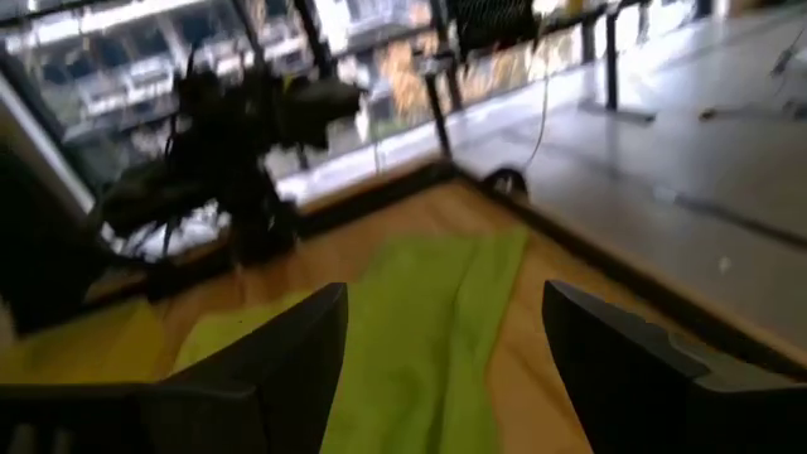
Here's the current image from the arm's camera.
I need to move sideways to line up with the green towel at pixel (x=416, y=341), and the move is 0.2 cm to the left.
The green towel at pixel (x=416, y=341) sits 44.5 cm from the camera.
